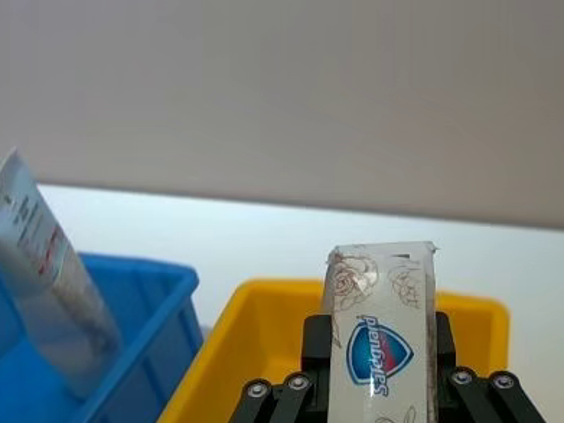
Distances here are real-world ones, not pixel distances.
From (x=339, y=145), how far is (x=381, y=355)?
0.41 metres

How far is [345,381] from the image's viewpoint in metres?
0.14

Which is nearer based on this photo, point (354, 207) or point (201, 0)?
point (201, 0)

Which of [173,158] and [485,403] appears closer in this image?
[485,403]

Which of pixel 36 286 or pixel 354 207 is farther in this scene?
pixel 354 207

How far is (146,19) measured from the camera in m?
0.54

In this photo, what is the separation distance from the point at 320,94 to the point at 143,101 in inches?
7.39

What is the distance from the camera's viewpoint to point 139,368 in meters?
0.36

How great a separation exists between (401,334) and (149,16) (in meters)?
0.46

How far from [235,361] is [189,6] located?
312 millimetres

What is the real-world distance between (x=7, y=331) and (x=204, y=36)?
0.963 ft

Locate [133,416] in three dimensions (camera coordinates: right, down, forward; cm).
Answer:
(-9.3, 12.9, 36.1)

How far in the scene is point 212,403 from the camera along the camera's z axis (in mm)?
345

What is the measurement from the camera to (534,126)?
18.14 inches

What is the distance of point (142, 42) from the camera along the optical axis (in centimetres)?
55.2

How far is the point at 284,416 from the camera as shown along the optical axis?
0.14 m

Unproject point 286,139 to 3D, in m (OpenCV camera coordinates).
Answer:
(0.005, -0.069, 0.558)

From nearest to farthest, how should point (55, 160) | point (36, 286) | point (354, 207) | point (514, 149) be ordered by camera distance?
point (36, 286) → point (514, 149) → point (354, 207) → point (55, 160)

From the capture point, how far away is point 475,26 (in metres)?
0.43

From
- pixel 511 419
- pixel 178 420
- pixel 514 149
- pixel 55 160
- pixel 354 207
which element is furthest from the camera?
pixel 55 160

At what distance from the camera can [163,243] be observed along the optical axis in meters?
0.57

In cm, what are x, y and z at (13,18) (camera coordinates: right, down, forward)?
(-25.4, -18.4, 58.9)

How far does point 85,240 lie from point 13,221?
284mm
